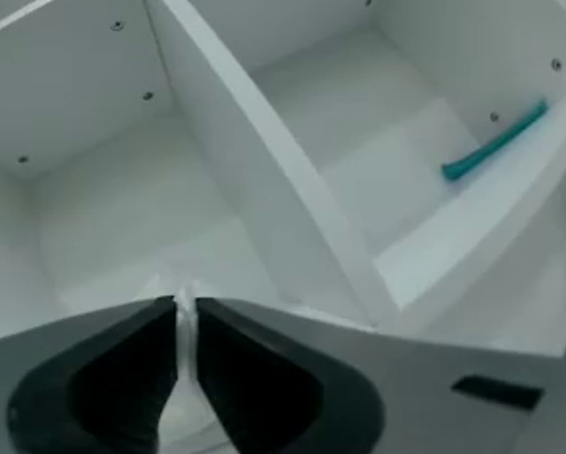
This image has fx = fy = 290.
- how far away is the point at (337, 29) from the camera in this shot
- Close to 44.3 cm.
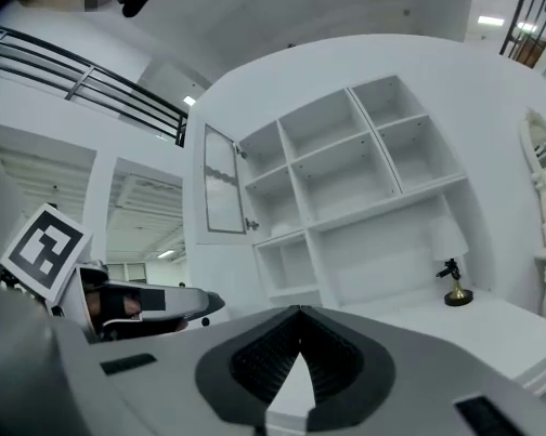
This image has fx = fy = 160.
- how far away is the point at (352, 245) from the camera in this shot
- Close to 77.8 cm.
